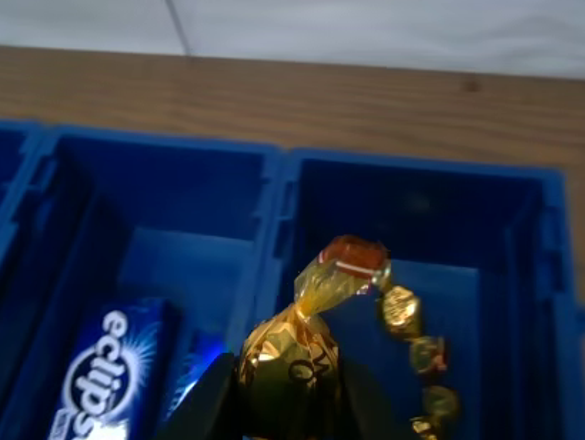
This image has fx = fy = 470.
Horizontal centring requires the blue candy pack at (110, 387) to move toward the right.
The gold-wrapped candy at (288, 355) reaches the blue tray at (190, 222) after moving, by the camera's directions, 53 millimeters to the left, 21 millimeters up and 155 millimeters forward.
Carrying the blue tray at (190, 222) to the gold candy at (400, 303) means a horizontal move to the right in the frame.
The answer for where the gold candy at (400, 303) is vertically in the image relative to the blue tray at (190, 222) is down.
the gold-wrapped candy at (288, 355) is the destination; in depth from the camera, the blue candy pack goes closer
